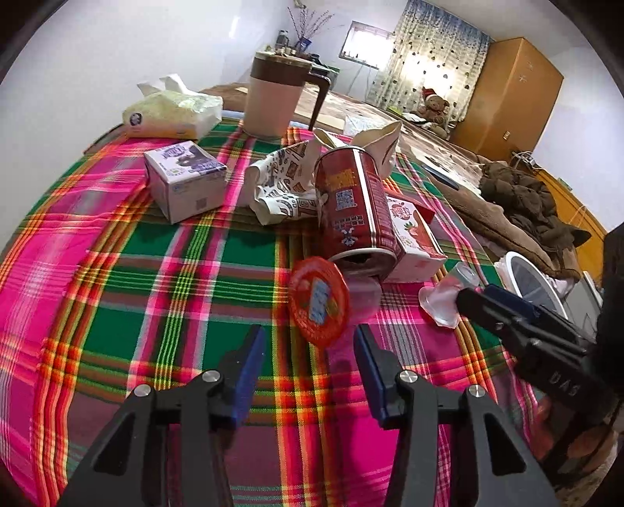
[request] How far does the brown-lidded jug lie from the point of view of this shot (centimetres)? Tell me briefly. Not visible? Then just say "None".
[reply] 26.6 cm or so.
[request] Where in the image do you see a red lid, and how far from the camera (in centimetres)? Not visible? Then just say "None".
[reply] column 318, row 300, 11.8 cm
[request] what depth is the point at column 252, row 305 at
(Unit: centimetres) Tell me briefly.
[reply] 13.7 cm or so.
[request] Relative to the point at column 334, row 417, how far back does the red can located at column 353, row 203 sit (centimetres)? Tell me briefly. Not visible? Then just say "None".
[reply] 3.6 cm farther.
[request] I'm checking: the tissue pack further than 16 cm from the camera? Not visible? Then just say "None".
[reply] Yes.
